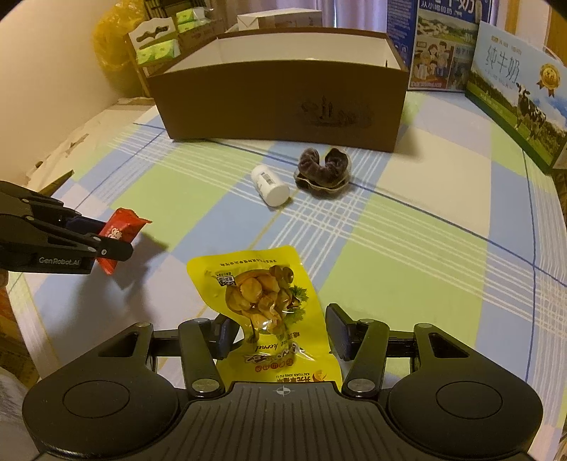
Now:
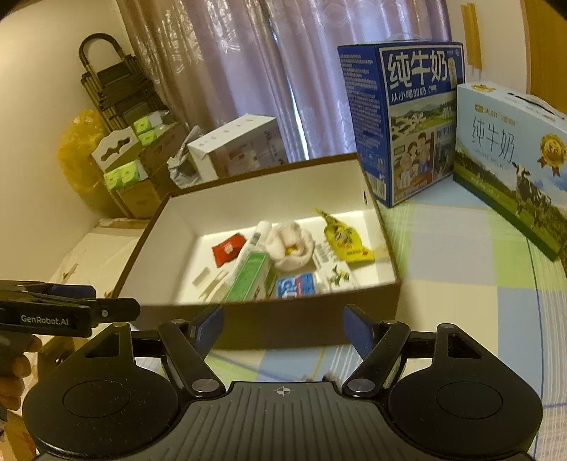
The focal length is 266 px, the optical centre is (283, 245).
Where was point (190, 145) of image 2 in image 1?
[240, 16]
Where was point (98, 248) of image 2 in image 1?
[112, 120]
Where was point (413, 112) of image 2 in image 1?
[438, 22]
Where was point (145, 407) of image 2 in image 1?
on the gripper
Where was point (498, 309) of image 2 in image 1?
[491, 173]
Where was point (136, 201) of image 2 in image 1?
hidden
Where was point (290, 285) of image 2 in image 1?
hidden
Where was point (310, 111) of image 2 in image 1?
hidden
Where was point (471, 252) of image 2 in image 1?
[471, 134]
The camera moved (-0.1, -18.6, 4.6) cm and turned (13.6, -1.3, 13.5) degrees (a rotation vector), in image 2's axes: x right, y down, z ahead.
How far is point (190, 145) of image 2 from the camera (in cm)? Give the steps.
Match in image 1: (240, 16)
Lens distortion: too large to triangulate
Depth ~ 56.2 cm
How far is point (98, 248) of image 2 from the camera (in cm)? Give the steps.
Match in image 1: (112, 120)
Lens distortion: too large to triangulate
Depth ~ 120.1 cm
